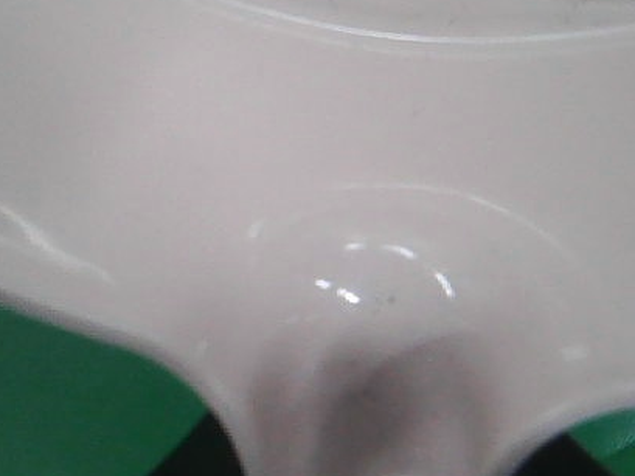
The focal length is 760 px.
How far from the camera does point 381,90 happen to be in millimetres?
121

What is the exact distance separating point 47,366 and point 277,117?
5.81 inches

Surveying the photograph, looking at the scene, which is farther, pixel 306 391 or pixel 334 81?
pixel 334 81

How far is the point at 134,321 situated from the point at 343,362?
0.043 meters

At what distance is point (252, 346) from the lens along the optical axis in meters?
0.102

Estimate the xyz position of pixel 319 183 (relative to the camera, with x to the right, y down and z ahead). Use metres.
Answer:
(0.000, -0.008, 0.115)

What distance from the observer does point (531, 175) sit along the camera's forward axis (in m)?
0.111

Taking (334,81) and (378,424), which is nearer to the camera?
(378,424)

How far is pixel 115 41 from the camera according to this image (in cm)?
11.9

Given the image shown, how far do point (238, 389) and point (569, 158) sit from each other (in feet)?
0.190

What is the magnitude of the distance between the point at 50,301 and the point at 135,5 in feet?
0.200

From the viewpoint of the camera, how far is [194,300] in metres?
0.110

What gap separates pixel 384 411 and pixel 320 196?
3.5 cm

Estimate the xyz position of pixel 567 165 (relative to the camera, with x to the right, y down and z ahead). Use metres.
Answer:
(0.037, -0.011, 0.111)

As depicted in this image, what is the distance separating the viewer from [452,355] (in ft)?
0.316

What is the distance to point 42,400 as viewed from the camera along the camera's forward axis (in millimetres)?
252

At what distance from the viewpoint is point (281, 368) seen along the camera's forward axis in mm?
99

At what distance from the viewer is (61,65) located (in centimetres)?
11.7

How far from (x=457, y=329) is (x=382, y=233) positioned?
1.9 centimetres

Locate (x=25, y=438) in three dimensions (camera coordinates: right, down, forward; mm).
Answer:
(-98, 68, 271)
